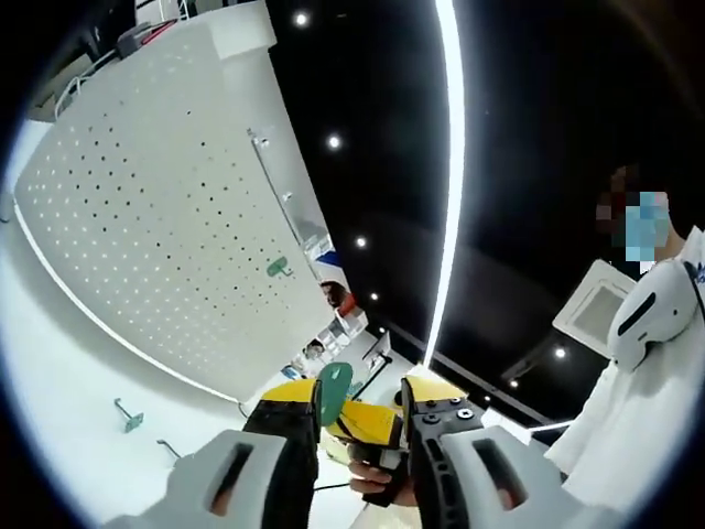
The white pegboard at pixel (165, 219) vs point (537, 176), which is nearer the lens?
white pegboard at pixel (165, 219)
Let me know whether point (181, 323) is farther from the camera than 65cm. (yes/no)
No.
